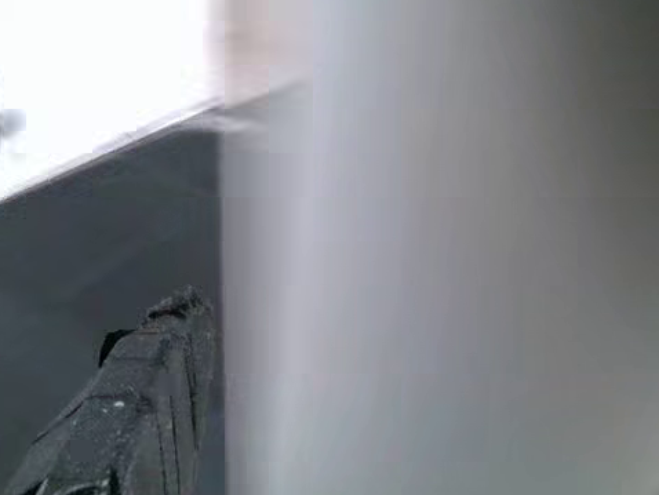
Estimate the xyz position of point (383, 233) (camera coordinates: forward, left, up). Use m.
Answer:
(0.070, -0.007, 0.002)

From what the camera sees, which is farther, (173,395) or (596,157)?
(173,395)

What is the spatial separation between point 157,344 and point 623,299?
6.0 cm

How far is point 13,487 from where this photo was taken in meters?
0.07

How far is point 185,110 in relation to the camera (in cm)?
71.6

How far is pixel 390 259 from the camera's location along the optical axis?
6.5 centimetres

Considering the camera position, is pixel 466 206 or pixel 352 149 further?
pixel 352 149

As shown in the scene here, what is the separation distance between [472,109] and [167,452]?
57 mm

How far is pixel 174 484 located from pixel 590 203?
6.1cm

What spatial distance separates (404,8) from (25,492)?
0.07 metres

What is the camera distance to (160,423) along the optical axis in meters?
0.07

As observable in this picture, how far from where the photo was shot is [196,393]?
8.4cm

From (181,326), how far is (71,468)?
2.7 centimetres

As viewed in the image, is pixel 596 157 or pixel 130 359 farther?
pixel 130 359

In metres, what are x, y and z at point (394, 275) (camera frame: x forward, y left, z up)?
(0.065, -0.008, -0.003)

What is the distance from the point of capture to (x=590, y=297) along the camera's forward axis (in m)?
0.06

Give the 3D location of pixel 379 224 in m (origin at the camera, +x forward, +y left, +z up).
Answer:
(0.073, -0.007, 0.003)

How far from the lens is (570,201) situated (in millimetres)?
53

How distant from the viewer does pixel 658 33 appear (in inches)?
1.86

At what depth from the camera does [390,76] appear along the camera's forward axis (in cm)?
7.5
